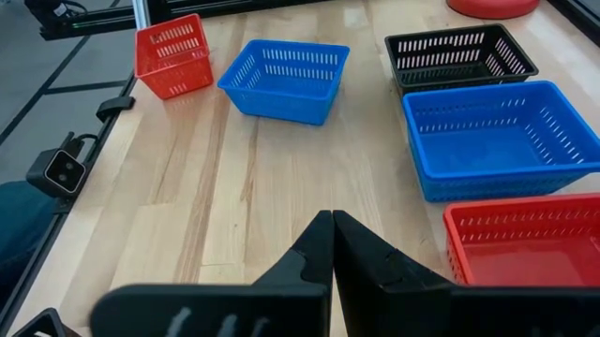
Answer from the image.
**What depth would a depth sensor at the camera report for the point at (583, 212)?
(A) 110.8 centimetres
(B) 24.2 centimetres
(C) 51.7 centimetres**
(B)

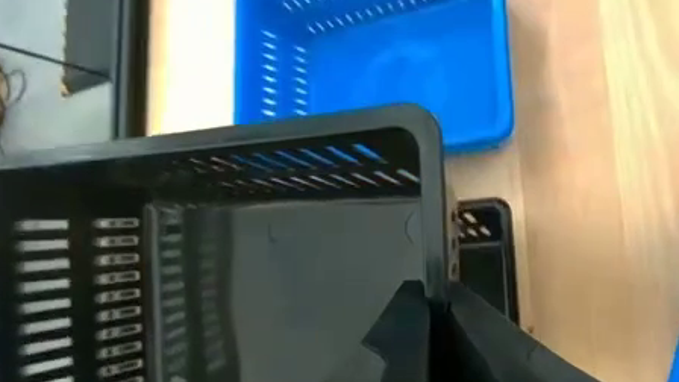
**What depth would a depth sensor at the camera report for the point at (319, 79)?
(A) 47.4 centimetres
(B) 31.7 centimetres**
(B)

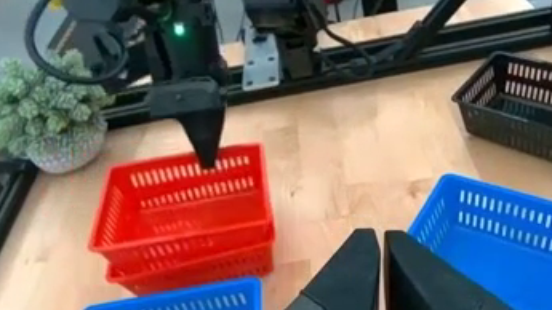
**What depth would a depth sensor at the camera report for the point at (391, 290)?
(A) 9.2 centimetres
(B) 5.5 centimetres
(C) 3.2 centimetres**
(A)

